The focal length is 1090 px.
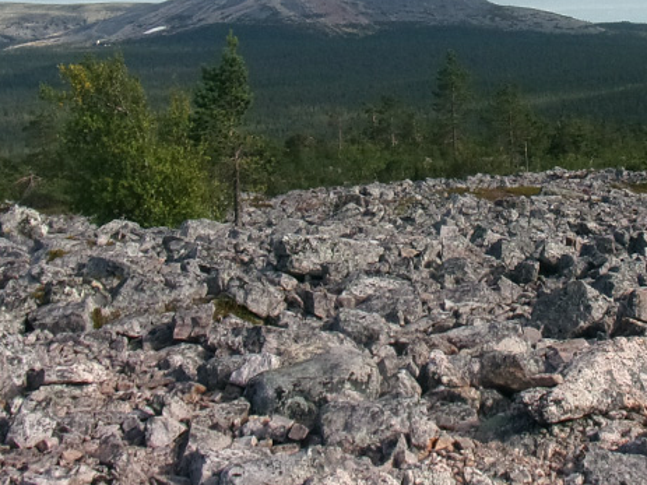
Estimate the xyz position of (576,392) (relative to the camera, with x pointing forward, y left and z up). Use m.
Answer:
(10.17, -2.41, -1.43)

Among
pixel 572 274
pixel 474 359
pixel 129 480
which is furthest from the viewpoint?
pixel 572 274

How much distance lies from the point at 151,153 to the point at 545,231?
1733cm

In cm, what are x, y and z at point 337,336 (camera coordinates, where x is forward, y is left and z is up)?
(1262, -17, -109)

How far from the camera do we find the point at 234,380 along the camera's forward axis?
11527 millimetres

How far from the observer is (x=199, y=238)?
20032 mm

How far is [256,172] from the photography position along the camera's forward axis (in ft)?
181

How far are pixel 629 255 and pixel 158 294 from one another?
6854mm

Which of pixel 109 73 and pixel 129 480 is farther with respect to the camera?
pixel 109 73

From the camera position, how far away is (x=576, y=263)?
51.5 ft

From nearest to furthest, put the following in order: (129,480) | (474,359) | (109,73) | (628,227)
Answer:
(129,480) < (474,359) < (628,227) < (109,73)

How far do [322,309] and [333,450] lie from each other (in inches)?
190

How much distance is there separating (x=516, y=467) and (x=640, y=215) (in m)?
22.7

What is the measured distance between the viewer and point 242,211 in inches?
2017

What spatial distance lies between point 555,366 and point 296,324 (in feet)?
12.1

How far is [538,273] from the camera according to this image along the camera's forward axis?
15941 millimetres

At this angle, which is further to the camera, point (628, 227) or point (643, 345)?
point (628, 227)

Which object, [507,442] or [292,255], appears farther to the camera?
[292,255]

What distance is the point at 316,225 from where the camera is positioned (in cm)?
2514

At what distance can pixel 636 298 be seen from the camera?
12.7 meters

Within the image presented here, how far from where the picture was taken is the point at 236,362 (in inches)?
462

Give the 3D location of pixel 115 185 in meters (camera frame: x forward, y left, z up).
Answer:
(34.93, 6.46, 1.78)

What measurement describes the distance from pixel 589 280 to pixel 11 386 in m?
7.40
